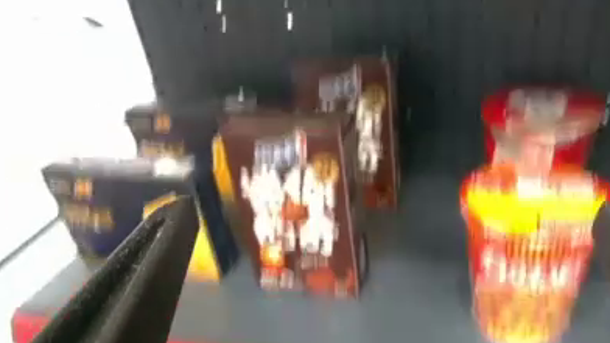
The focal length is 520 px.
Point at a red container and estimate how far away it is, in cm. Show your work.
Location: (554, 113)
Opposite edges: (485, 121), (595, 129)
Span in the image = sqrt((595 - 485)^2 + (129 - 121)^2) = 110 px
True span: about 8.7 cm
Distance from the camera = focal length * true span / span in the image = 520 * 8.7 / 110 = 41.1 cm
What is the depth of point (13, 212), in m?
1.786
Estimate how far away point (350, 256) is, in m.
0.401
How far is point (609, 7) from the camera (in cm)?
45.7
